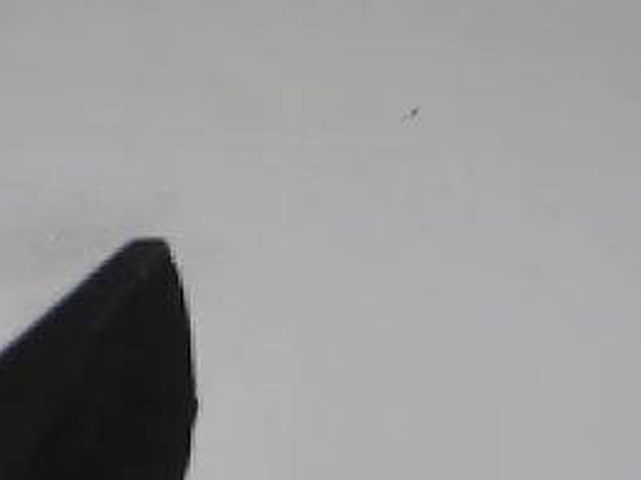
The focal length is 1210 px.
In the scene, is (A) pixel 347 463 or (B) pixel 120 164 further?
(B) pixel 120 164

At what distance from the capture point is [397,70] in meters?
0.385

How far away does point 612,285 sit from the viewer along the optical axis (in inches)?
13.65

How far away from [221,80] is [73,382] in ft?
0.972

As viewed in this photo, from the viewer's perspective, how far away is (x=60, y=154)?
1.232ft

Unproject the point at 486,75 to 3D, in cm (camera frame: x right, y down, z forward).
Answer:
(5.2, -5.2, 38.3)

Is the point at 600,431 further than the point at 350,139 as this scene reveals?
No

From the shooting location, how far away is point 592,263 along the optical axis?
1.150ft

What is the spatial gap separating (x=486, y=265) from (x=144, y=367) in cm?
25.0

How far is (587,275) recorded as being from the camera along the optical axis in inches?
13.71

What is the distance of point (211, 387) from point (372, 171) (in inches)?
3.08

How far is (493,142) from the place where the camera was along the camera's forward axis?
37.1 cm

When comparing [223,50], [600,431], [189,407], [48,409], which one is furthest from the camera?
[223,50]

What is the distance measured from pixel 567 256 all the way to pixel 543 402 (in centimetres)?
4.5

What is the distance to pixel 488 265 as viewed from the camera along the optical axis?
1.154ft

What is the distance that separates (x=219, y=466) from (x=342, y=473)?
3.2 centimetres

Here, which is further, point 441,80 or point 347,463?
point 441,80

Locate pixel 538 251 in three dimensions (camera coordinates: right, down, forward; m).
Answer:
(0.063, 0.004, 0.353)

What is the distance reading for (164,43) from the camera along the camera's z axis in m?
0.394

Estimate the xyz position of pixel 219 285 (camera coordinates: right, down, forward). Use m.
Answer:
(-0.028, 0.012, 0.353)

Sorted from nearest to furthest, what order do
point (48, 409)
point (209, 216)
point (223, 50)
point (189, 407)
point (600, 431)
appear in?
1. point (48, 409)
2. point (189, 407)
3. point (600, 431)
4. point (209, 216)
5. point (223, 50)

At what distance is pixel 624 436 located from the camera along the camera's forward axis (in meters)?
0.326

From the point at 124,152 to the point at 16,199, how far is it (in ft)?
0.106
